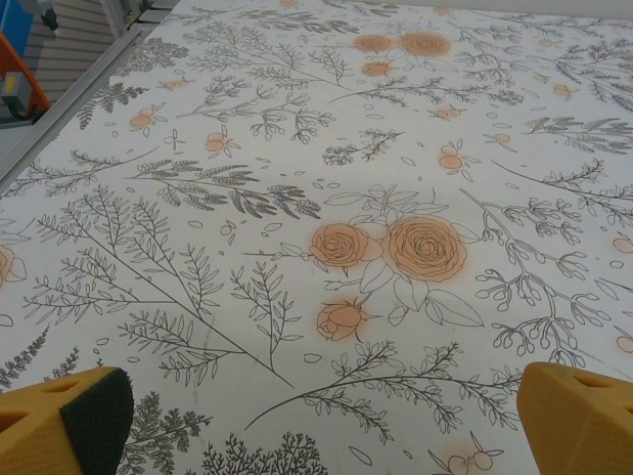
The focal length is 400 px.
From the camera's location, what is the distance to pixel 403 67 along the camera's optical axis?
0.972 feet

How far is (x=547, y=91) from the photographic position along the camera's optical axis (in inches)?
10.87

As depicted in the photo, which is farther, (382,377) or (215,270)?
(215,270)

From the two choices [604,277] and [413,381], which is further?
[604,277]

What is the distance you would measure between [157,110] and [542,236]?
0.796ft

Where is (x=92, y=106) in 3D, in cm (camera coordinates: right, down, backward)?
(-15.2, -8.8, -26.9)

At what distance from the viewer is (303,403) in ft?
0.496

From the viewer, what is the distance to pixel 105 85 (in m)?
0.285

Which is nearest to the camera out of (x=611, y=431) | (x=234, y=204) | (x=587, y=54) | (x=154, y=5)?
(x=611, y=431)

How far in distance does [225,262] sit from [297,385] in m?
0.067

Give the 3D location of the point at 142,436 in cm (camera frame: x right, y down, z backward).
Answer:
(-6.3, 7.2, -14.4)

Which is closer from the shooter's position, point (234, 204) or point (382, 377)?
point (382, 377)

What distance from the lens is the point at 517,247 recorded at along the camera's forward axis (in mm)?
195

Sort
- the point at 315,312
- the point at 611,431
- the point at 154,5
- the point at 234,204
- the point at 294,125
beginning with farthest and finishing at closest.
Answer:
the point at 154,5
the point at 294,125
the point at 234,204
the point at 315,312
the point at 611,431

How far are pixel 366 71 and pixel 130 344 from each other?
23.8cm

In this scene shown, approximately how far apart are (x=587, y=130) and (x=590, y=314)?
13.6 centimetres

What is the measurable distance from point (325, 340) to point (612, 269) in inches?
5.45

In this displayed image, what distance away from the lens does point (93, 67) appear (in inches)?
13.42

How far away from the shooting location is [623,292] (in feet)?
0.588

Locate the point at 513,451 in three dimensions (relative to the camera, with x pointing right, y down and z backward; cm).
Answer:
(6.9, 7.5, -14.1)

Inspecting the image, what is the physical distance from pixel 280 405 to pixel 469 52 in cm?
29.2

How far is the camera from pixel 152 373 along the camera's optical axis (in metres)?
0.158

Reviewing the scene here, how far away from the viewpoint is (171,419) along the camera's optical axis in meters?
0.148
